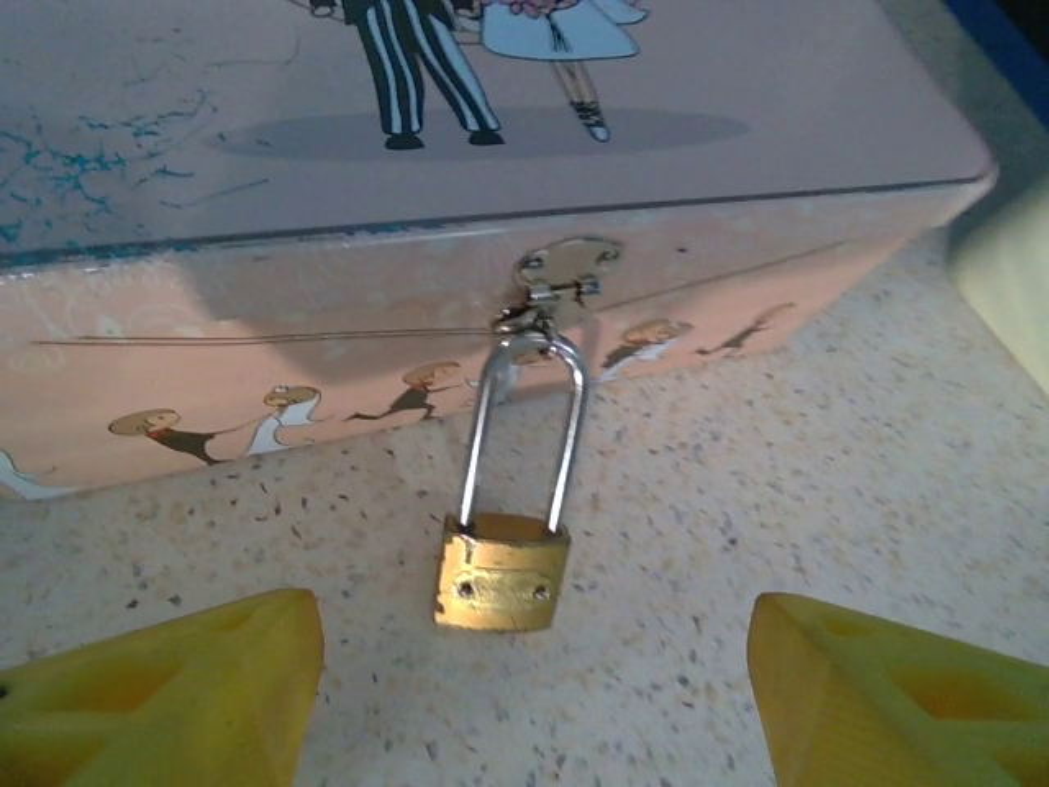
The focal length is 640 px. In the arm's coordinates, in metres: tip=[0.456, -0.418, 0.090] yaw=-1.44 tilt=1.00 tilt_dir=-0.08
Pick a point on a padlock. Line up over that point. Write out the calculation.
Padlock: pixel (504, 561)
Spot straight below the gripper: (442, 668)
Gap right in the picture ≈ 0.008 m
Gap up in the picture ≈ 0.021 m
Picture right, in the arm's axes = (cos(yaw), sin(yaw)) = (cos(-1.44), sin(-1.44)) = (0.130, -0.991)
Picture up, in the arm's axes = (-sin(yaw), cos(yaw)) = (0.991, 0.130)
Move = gap right × picture right + gap up × picture up = 0.008 × (0.130, -0.991) + 0.021 × (0.991, 0.130) = (0.022, -0.005) m
Goal = tip + move = (0.456, -0.418) + (0.022, -0.005) = (0.478, -0.423) m
Length of the move = √(0.022² + (-0.005)²) = 0.023 m
Lined up before moving (within 0.02 m)? 0.023 ≥ 0.02, so no
